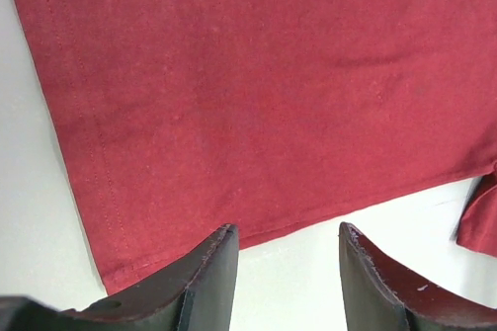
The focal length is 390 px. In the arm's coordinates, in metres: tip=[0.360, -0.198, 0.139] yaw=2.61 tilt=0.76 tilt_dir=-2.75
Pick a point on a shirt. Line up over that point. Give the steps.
Shirt: at (289, 73)
Spot straight below the gripper: (197, 167)
Error right in the picture ≈ 0.068 m
Error up in the picture ≈ 0.058 m
Picture right, in the arm's axes = (cos(yaw), sin(yaw)) = (cos(2.61), sin(2.61)) = (-0.862, 0.507)
Picture up, in the arm's axes = (-sin(yaw), cos(yaw)) = (-0.507, -0.862)
Move = error right × picture right + error up × picture up = 0.068 × (-0.862, 0.507) + 0.058 × (-0.507, -0.862) = (-0.088, -0.016) m
Target = tip + move = (0.360, -0.198) + (-0.088, -0.016) = (0.272, -0.214) m
Length of the move = √((-0.088)² + (-0.016)²) = 0.089 m
Lined up before the move (within 0.02 m)? 0.089 ≥ 0.02, so no
